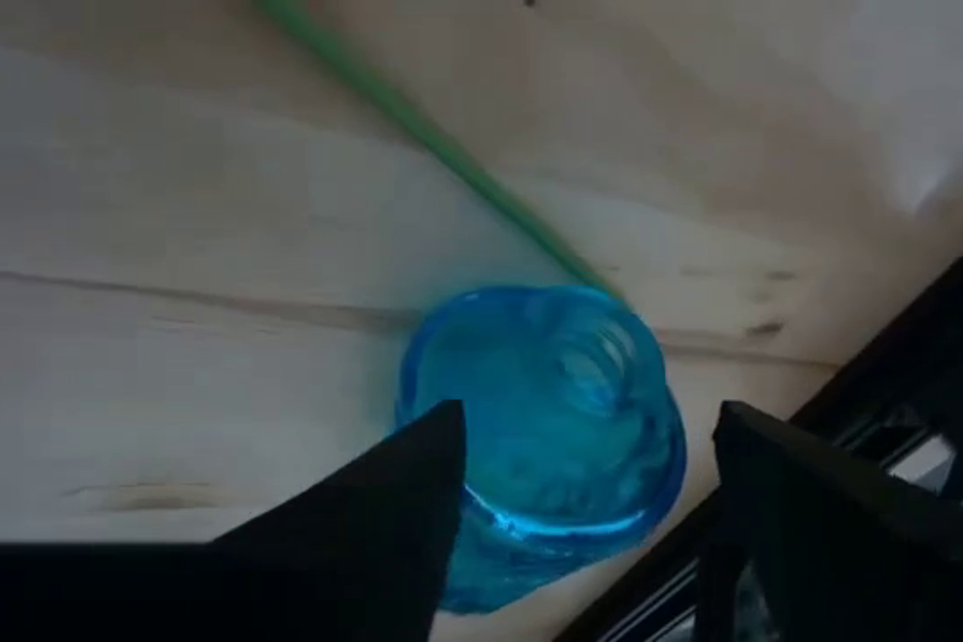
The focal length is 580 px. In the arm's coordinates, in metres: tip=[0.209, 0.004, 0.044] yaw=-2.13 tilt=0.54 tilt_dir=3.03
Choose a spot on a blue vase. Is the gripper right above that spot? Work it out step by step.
Blue vase: pixel (543, 353)
Spot straight below the gripper: (531, 241)
Error right in the image ≈ -0.004 m
Error up in the image ≈ -0.012 m
Image right, in the arm's axes = (cos(yaw), sin(yaw)) = (cos(-2.13), sin(-2.13)) = (-0.531, -0.848)
Image up, in the arm's axes = (-sin(yaw), cos(yaw)) = (0.848, -0.531)
Move = error right * image right + error up * image up = -0.004 * (-0.531, -0.848) + (-0.012) * (0.848, -0.531) = (-0.008, 0.010) m
Target = tip + move = (0.209, 0.004) + (-0.008, 0.010) = (0.201, 0.014) m
Length of the move = sqrt((-0.008)^2 + 0.010^2) = 0.013 m
Lined up (within 0.02 m)? 0.013 < 0.02, so yes
